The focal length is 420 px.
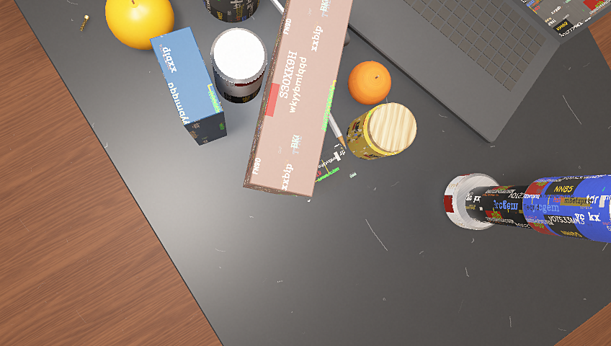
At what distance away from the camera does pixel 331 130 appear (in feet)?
2.052

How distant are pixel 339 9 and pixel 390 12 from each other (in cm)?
33.8

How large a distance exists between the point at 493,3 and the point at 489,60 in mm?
94

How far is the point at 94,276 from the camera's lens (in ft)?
4.288

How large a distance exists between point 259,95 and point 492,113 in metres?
0.365

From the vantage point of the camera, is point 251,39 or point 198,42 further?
point 198,42

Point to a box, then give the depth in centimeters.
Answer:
(297, 97), 32.6 centimeters

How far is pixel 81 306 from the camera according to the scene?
1.297 metres

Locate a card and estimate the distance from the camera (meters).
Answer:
(331, 171), 0.622 meters

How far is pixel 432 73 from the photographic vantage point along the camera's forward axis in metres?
0.644

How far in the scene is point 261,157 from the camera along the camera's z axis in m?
0.319

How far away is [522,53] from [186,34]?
0.534 m

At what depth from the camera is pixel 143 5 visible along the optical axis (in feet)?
1.685

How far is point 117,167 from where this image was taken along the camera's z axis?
57.3 cm

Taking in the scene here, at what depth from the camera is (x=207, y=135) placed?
1.739ft

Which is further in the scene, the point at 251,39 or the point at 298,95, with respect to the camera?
the point at 251,39

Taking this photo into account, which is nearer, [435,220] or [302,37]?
[302,37]

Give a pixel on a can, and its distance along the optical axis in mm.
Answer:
(238,64), 485 mm

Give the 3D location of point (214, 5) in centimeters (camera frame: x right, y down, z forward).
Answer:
(-12.2, -22.4, 55.8)

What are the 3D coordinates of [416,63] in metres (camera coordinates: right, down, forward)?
(0.170, -0.167, 0.640)
